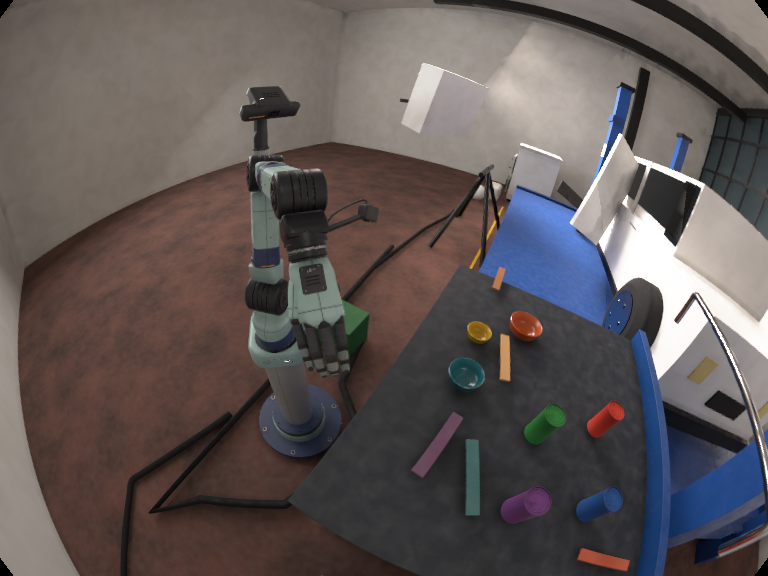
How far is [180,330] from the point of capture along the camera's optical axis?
182.2 cm

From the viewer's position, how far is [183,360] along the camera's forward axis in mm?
1624

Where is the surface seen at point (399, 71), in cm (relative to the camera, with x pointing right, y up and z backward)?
(41.7, 582.3, -605.4)

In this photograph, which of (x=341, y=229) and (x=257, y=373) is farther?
(x=341, y=229)

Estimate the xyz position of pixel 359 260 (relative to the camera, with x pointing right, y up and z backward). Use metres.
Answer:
(-0.248, 0.278, -2.846)

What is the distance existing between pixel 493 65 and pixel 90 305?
8452mm

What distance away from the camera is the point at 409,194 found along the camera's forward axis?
15.207 feet

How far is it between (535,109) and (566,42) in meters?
2.016

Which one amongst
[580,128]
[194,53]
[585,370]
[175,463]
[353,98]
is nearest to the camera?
[585,370]

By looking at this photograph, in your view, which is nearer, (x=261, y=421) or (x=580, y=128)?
(x=261, y=421)

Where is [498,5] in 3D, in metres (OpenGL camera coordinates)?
(2.154, 5.314, -3.083)

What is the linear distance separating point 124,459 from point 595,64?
9156 millimetres

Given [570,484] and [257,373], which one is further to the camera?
[257,373]

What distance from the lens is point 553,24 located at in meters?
3.498

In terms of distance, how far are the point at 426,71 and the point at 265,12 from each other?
16.814 feet

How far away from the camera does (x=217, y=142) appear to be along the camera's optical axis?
4.896 metres

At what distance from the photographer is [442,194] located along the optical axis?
4882mm

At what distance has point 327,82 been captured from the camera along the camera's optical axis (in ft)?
22.138

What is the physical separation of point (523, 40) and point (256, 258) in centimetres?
753.2

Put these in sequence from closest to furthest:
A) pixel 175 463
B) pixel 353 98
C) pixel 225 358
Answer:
pixel 175 463
pixel 225 358
pixel 353 98

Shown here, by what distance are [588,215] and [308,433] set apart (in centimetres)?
287.9

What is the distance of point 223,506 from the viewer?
97.5cm

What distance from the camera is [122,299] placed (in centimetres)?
193.4
